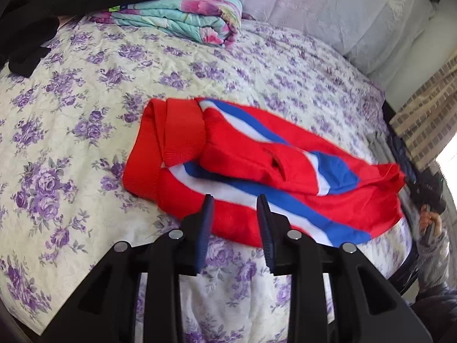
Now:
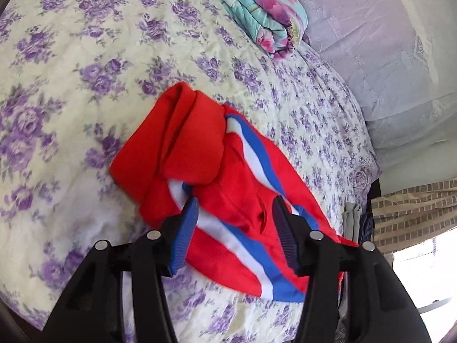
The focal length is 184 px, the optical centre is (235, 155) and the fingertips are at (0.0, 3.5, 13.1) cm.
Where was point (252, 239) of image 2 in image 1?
[279, 190]
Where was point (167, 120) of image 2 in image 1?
[155, 132]
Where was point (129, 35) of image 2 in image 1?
[97, 90]
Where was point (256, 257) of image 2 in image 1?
[293, 210]
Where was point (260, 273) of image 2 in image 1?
[305, 224]
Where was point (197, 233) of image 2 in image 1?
[217, 205]
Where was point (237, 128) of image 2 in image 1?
[209, 107]
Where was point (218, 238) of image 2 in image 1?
[238, 203]
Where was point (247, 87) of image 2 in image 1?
[212, 79]
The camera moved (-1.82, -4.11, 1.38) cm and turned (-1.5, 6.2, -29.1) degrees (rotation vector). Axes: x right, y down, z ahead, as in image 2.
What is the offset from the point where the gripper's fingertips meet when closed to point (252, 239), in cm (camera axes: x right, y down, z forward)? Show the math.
Same point in image 1: (279, 190)
Lens distortion: too large to triangulate
Depth by eye: about 17.3 cm
Right of the camera: about 1.8 cm
Down from the camera: about 8.6 cm
From the fingertips = (right, down, depth) - fingertips = (1.8, 8.6, 17.3) - (0.0, 3.5, 13.1) = (1.8, 5.1, 4.2) cm
If I closed now, would that point be between the fingertips? no
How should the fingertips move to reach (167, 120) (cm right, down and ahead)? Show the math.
Same point in image 1: (155, 132)
Lens distortion: too large to triangulate
Depth by eye: about 14.4 cm
Right of the camera: about -5.7 cm
Down from the camera: about -2.9 cm
From the fingertips = (right, down, depth) - fingertips = (-5.7, -2.9, 14.4) - (0.0, 3.5, 13.1) = (-5.7, -6.4, 1.3) cm
If I closed now, would that point be between the fingertips? no
